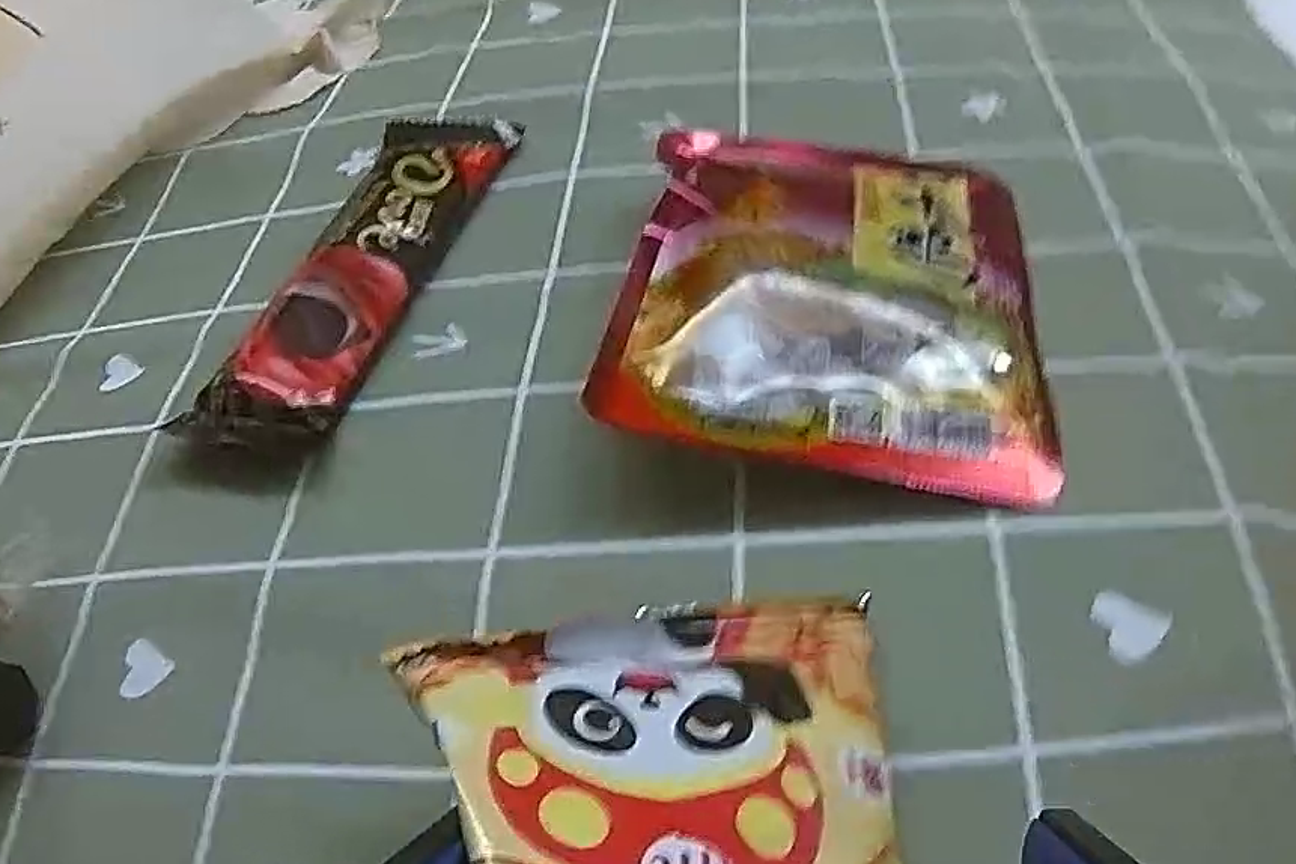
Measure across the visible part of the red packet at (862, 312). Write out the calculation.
True size ~ 9.5 cm
Edge pixels: (631, 266), (1038, 347)
Size in the image = sqrt((1038 - 631)**2 + (347 - 266)**2) = 415 px
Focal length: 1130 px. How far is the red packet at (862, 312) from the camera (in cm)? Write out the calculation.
Depth = focal length * true size / size in the image = 1130 * 9.5 / 415 = 25.9 cm
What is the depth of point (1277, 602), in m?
0.20
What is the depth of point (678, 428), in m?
0.22
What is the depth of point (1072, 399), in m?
0.24
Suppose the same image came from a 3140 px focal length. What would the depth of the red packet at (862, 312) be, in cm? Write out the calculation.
Depth = focal length * true size / size in the image = 3140 * 9.5 / 415 = 71.9 cm
